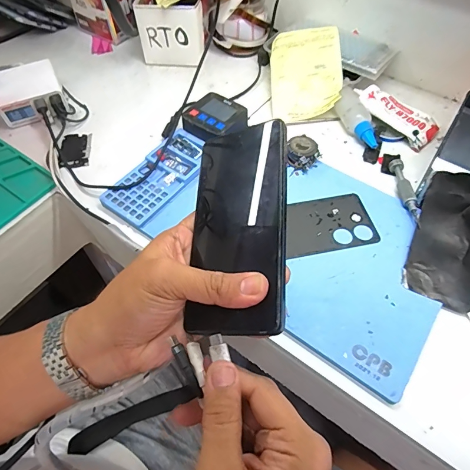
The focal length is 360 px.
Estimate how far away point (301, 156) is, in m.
0.45
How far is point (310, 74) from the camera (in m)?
0.53
